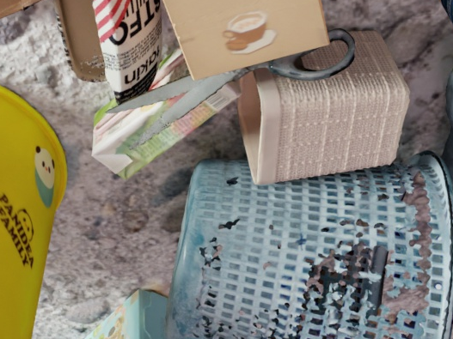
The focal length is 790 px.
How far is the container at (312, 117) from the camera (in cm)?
59.7
